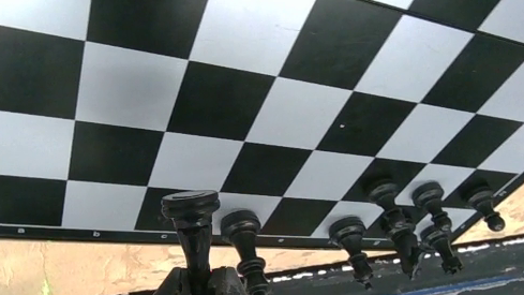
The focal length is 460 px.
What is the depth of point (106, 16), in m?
0.129
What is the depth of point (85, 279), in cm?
27.4
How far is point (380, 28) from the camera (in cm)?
14.9
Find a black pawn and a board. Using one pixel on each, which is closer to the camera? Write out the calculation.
Black pawn: pixel (239, 225), depth ≈ 21.4 cm
Board: pixel (260, 69), depth ≈ 15.3 cm
Comparison: 15.3 < 21.4
Answer: board
